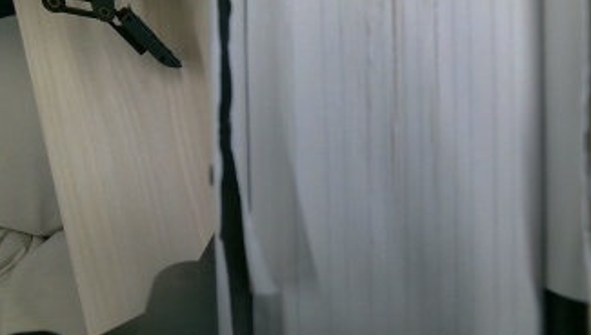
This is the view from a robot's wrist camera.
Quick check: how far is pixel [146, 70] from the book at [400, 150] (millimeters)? 232 millimeters
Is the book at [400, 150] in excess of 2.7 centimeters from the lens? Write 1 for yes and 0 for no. 1
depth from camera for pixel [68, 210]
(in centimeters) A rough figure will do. 26 centimeters
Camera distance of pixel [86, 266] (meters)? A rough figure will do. 0.25 meters
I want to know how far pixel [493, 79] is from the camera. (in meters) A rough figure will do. 0.06 meters
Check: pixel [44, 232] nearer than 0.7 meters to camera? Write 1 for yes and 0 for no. 1
